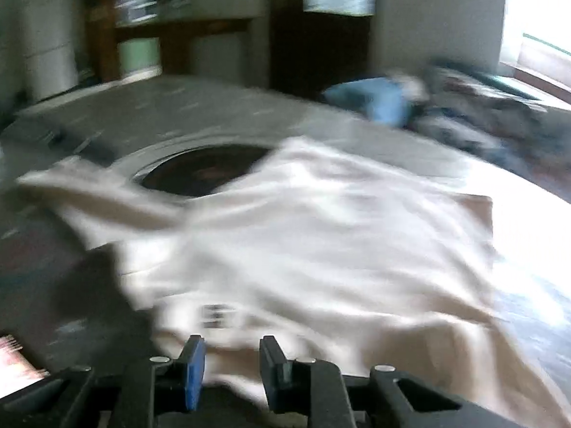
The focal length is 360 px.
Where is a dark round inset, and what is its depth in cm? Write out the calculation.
Position in the image: (196, 171)
Opposite edges: (141, 184), (260, 159)
Size in the image = √((260 - 141)² + (184 - 159)²) = 122 px
Real size ≈ 15.1 cm
Depth = focal length · real size / size in the image = 360 · 15.1 / 122 = 44.6 cm
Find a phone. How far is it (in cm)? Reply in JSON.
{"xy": [0, 370], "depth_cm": 18.0}
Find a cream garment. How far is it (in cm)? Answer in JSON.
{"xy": [352, 259], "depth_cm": 27.8}
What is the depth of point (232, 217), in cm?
32.0
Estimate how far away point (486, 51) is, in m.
1.316
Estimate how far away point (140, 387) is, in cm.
7.8
